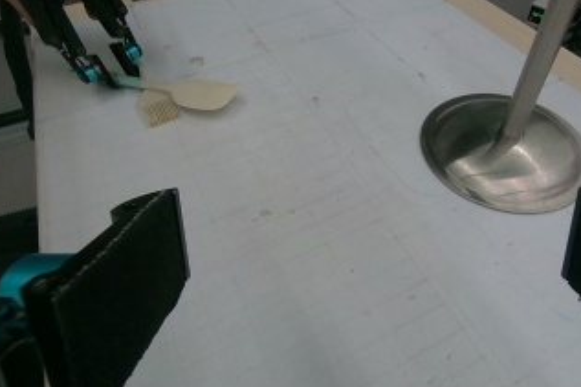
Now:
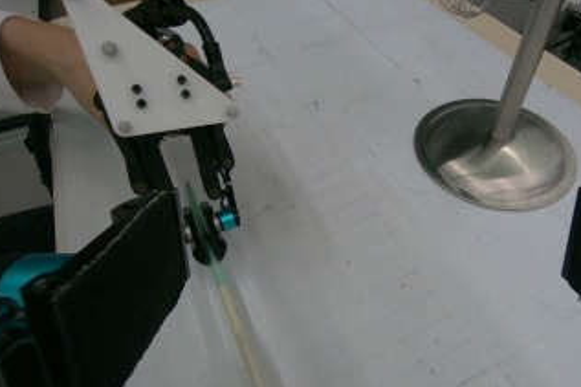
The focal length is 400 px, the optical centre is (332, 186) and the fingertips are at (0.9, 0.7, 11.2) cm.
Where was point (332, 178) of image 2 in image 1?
[334, 180]
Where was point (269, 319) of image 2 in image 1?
[271, 333]
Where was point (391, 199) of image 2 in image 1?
[397, 201]
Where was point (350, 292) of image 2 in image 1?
[356, 304]
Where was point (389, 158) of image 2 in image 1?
[394, 158]
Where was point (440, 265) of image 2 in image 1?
[451, 273]
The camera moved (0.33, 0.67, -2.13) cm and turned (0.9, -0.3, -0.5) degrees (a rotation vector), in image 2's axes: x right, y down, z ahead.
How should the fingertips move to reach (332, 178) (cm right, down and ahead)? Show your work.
Same point in image 1: (334, 180)
Lens distortion: small
With the camera's turn undone = (334, 180) rotated by (-0.9, 0.3, 0.5) degrees = (336, 186)
Parallax in y = 186 − 178 = 8 px, too small to triangulate
Depth by eye ≈ 35.6 cm
Right of the camera = (x − centre x) × depth ÷ focal length = (332 − 332) × 35.6 ÷ 400 = 0.0 cm
Down from the camera = (y − centre y) × depth ÷ focal length = (178 − 186) × 35.6 ÷ 400 = -0.7 cm
Offset = (right, down, depth) − fingertips = (0.0, -0.7, 35.6) − (0.9, 0.7, 11.2) = (-0.9, -1.4, 24.4) cm
Between the fingers? no
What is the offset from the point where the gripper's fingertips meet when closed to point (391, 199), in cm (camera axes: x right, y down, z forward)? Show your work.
Same point in image 1: (397, 201)
Lens distortion: small
With the camera's turn undone = (397, 201) rotated by (-0.9, 0.3, 0.5) degrees = (399, 208)
Parallax in y = 208 − 199 = 9 px, too small to triangulate
Depth by eye ≈ 34.0 cm
Right of the camera = (x − centre x) × depth ÷ focal length = (391 − 332) × 34.0 ÷ 400 = 5.0 cm
Down from the camera = (y − centre y) × depth ÷ focal length = (199 − 186) × 34.0 ÷ 400 = 1.1 cm
Offset = (right, down, depth) − fingertips = (5.0, 1.1, 34.0) − (0.9, 0.7, 11.2) = (4.1, 0.4, 22.8) cm
Between the fingers? no
